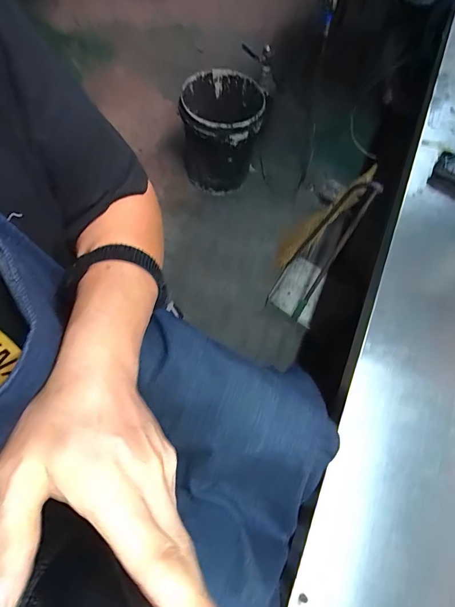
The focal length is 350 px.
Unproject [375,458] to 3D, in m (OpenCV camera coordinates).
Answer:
(0.198, 0.208, 0.469)

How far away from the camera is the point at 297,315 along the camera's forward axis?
1.258 meters

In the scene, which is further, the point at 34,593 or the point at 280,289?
the point at 280,289

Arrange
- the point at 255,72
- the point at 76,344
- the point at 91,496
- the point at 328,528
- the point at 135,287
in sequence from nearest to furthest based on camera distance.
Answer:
the point at 91,496 < the point at 76,344 < the point at 135,287 < the point at 328,528 < the point at 255,72

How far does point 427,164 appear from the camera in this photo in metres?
0.676

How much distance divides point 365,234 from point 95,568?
1244 millimetres

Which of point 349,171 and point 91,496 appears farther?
point 349,171

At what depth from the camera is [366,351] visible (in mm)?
524

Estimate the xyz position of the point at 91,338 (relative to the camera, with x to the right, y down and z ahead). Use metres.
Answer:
(-0.090, 0.023, 0.232)

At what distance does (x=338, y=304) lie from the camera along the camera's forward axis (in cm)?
128.0

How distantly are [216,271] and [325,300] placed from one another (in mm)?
482

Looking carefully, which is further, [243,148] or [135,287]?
[243,148]

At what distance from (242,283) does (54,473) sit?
4.287 feet

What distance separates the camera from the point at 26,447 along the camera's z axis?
17.2cm

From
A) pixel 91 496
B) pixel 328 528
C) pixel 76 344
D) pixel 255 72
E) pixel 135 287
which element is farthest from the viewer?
pixel 255 72

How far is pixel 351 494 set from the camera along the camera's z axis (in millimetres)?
447

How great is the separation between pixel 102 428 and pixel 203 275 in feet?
4.495

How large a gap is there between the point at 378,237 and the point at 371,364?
0.840m

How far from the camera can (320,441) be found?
43.1cm

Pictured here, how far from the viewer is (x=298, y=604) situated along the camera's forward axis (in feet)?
1.317

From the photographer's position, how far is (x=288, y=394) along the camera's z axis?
1.461 feet

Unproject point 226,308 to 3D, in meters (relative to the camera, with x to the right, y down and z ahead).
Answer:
(-0.006, 0.023, 1.467)

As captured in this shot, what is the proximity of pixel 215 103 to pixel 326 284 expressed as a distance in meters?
0.816
